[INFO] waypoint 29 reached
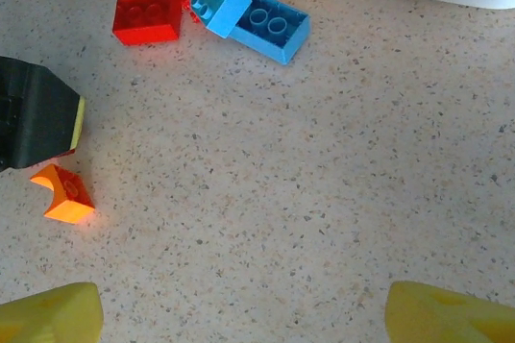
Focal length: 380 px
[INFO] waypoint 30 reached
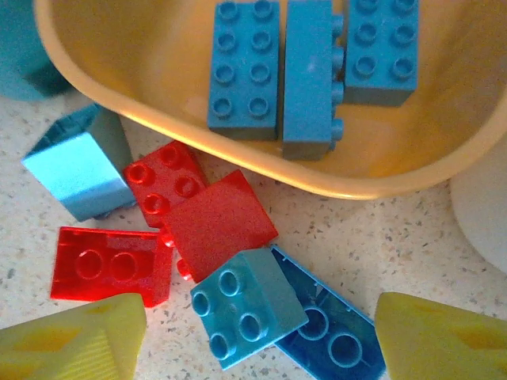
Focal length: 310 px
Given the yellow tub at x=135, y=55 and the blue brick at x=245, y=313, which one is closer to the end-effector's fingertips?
the blue brick
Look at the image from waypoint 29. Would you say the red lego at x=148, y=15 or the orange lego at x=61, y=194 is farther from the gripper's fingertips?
the red lego
